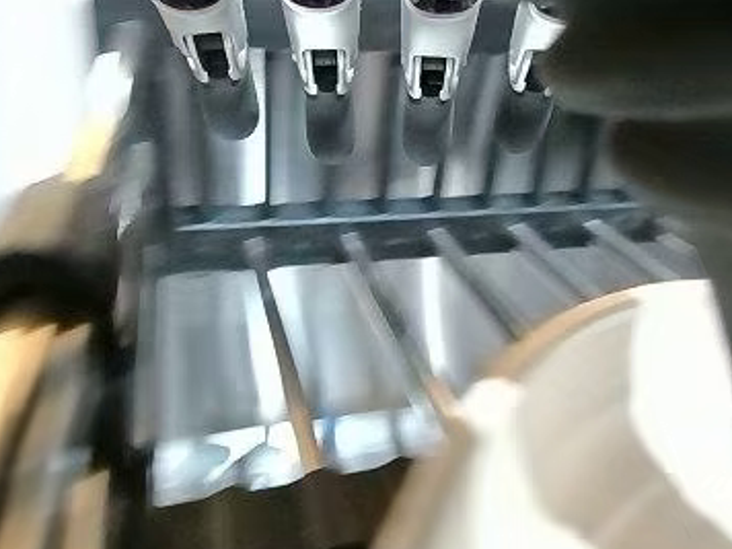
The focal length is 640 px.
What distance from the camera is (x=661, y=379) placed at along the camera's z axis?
5.20 inches

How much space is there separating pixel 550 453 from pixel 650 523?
2.2 cm

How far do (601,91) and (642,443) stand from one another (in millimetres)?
90

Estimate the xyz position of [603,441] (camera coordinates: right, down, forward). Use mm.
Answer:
(45, 32, 125)

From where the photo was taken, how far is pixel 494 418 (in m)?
0.112

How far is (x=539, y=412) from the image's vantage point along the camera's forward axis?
119mm

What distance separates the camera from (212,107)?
167 mm

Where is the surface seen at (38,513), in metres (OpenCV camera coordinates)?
(-0.039, 0.028, 0.076)

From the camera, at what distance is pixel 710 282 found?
0.068 metres

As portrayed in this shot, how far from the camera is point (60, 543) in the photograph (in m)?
0.079

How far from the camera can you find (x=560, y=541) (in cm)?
11.0

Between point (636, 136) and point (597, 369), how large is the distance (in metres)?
0.073

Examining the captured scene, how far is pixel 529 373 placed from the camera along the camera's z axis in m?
0.119

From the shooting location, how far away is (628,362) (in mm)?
131

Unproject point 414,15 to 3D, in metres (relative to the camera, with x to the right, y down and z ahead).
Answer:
(0.012, -0.062, 0.156)
